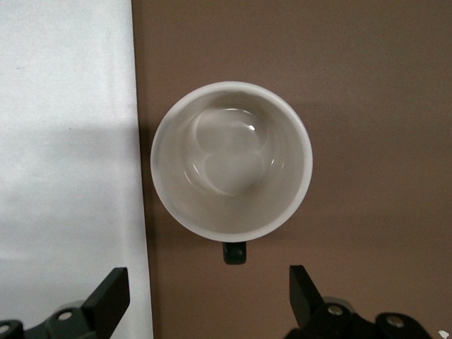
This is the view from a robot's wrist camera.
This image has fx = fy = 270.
**Question:** What width must the gripper clear to close on the cup, in inches? No need to be exact.
**Answer:** approx. 4 inches

**Question:** Please tell me the depth of the cup as seen from the camera. Use inches. No need to be exact.
**Answer:** approx. 10 inches

